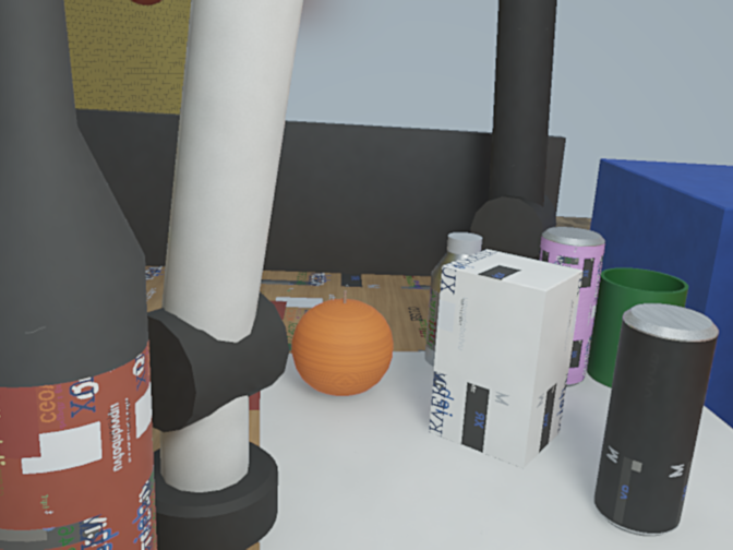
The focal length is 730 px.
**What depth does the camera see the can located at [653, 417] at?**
about 407 mm

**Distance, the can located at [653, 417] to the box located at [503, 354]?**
about 113 mm

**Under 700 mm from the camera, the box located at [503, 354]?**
yes

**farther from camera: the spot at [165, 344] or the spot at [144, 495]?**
the spot at [165, 344]

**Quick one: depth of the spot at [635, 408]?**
about 413 mm

